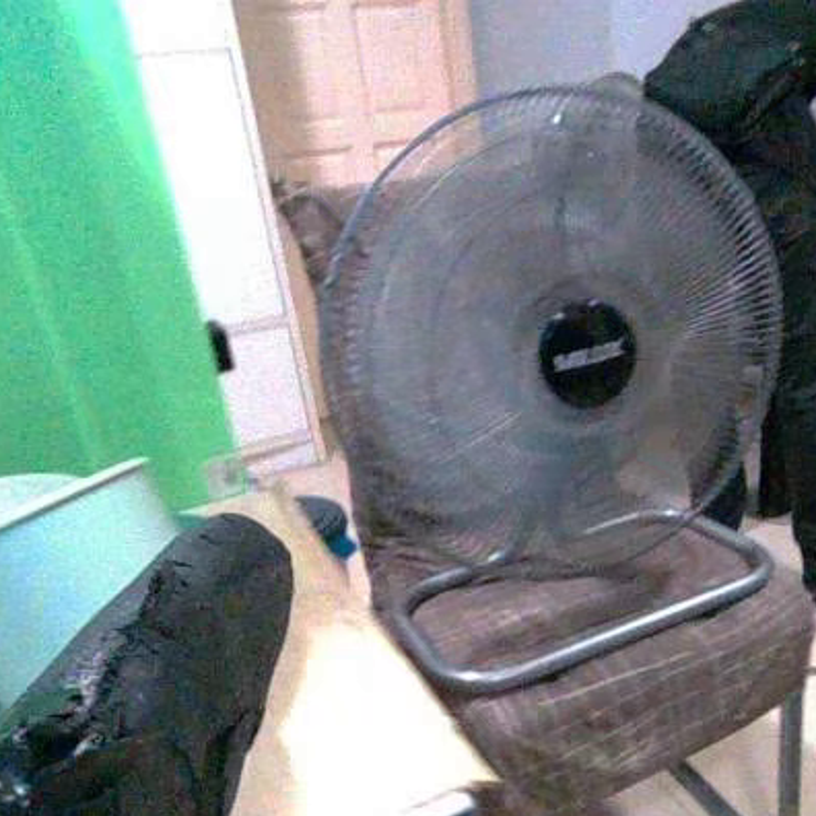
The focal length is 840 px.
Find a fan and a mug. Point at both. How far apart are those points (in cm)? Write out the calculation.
Fan: pixel (553, 299), depth ~ 69.7 cm
Mug: pixel (17, 588), depth ~ 25.5 cm
Offset across the image ~ 26.4 cm
Depth offset = 69.7 - 25.5 = 44.2 cm
Distance = sqrt(offset across the image**2 + depth offset**2) = sqrt(26.4**2 + 44.2**2) = 51.5 cm
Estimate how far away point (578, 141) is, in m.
0.685
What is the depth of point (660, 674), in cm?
78.0
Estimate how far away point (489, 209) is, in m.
0.678
